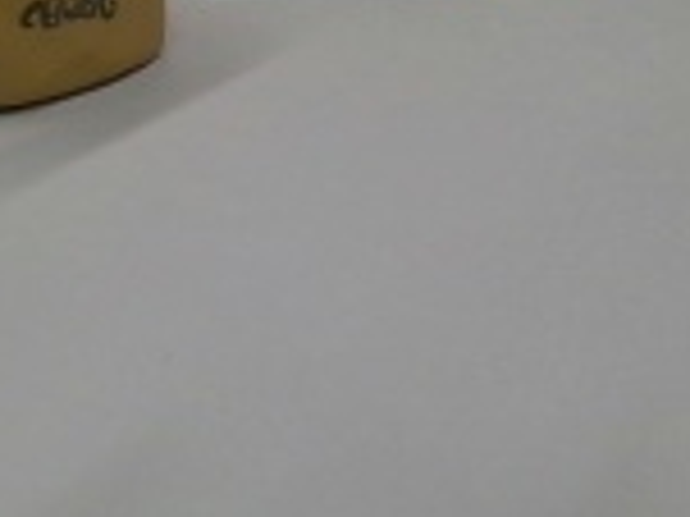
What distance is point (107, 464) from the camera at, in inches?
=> 7.9 inches
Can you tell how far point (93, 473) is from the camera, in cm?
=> 19.8 centimeters
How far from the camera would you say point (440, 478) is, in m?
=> 0.200 meters
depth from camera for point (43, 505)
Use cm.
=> 19.2 centimeters
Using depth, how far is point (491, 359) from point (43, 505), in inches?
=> 4.0 inches
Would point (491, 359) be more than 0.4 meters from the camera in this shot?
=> no
